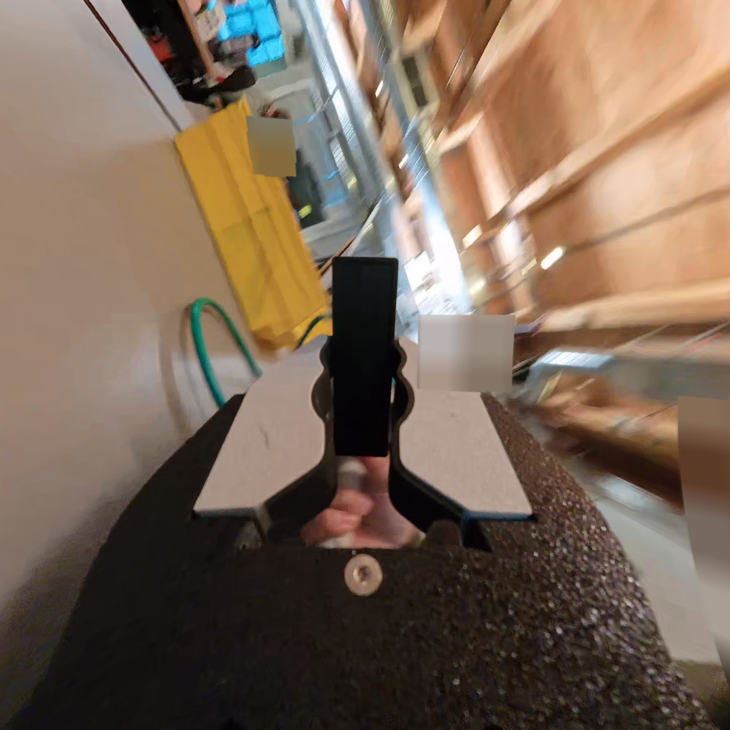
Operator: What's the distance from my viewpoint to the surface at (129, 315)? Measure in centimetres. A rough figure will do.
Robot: 15 centimetres
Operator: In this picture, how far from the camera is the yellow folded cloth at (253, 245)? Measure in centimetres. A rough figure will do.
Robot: 38 centimetres
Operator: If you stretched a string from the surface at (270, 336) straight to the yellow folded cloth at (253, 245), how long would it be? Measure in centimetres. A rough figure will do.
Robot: 12 centimetres
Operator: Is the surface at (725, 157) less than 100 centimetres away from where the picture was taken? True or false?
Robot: false
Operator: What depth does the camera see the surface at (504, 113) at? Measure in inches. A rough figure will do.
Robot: 130 inches
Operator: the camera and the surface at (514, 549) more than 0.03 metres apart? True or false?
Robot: true
